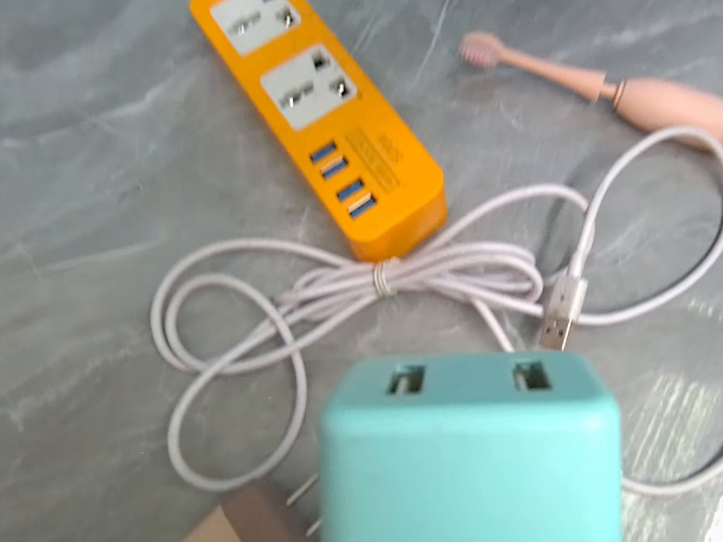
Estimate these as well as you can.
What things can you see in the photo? Power strip, toothbrush, white cabling, teal adapter, pinkish-brown plug
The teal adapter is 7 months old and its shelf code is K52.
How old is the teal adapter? The teal adapter is 7 months old.
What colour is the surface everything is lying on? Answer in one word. Grey
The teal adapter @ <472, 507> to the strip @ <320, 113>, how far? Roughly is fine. Approx. 0.21 meters.
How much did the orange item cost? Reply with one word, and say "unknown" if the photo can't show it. Unknown
